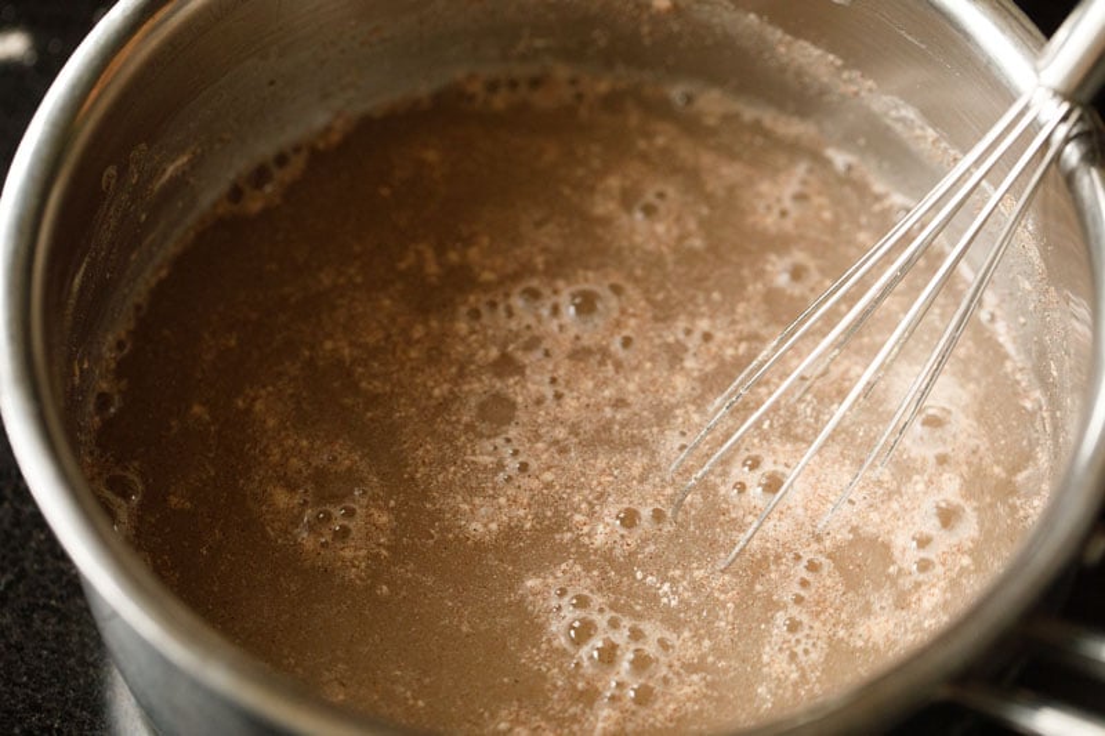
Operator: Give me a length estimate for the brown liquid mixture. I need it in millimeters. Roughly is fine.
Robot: 155 mm
